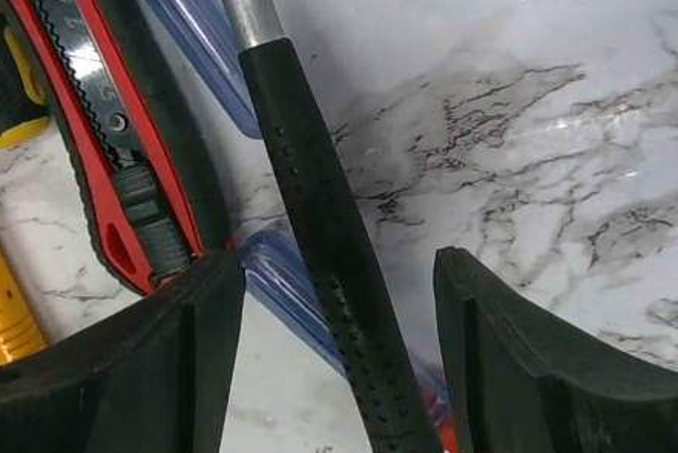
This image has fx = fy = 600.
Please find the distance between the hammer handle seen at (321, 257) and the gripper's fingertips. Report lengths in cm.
Approximately 1.0 cm.
